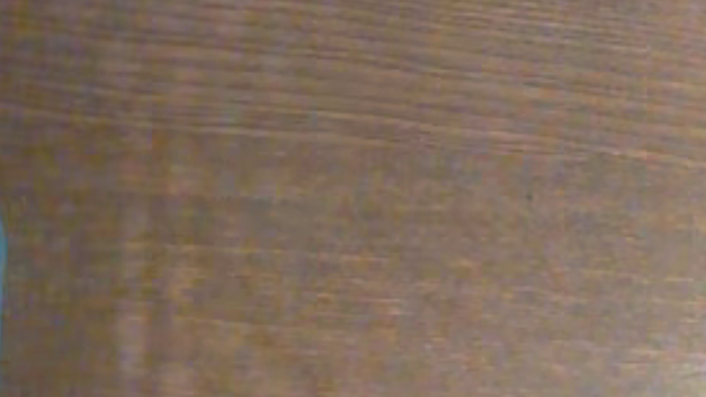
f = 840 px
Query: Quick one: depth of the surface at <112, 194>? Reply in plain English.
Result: 13.0 inches, roughly.
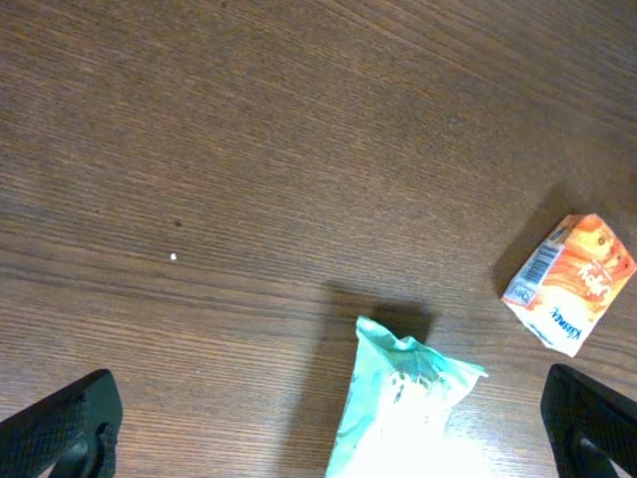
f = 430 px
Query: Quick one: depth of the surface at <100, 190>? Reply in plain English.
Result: 8.0 inches, roughly.
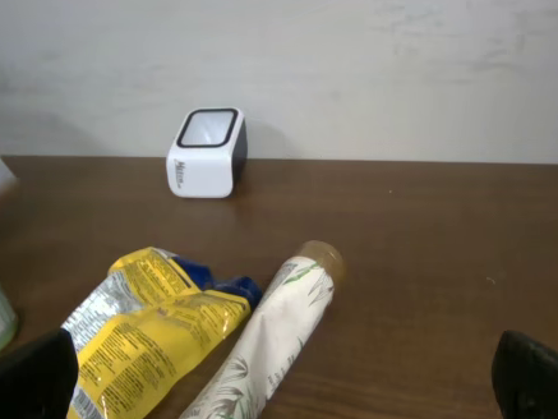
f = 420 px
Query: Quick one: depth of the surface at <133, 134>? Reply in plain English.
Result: 27.4 inches, roughly.
